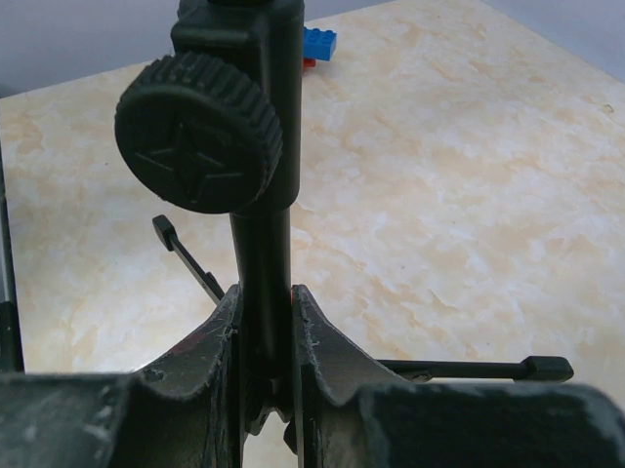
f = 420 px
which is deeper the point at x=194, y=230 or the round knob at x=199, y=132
the point at x=194, y=230
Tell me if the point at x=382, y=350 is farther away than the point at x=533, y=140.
no
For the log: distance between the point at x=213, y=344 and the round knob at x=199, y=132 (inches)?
about 1.8 inches
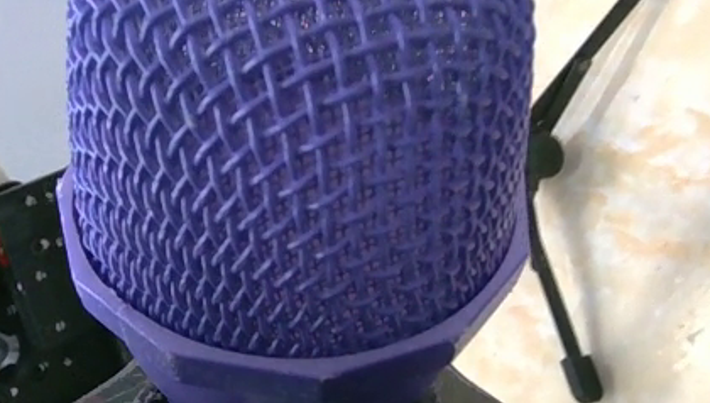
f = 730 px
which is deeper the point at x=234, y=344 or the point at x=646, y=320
the point at x=646, y=320
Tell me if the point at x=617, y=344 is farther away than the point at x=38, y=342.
yes
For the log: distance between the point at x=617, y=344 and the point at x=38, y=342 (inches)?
about 9.7 inches
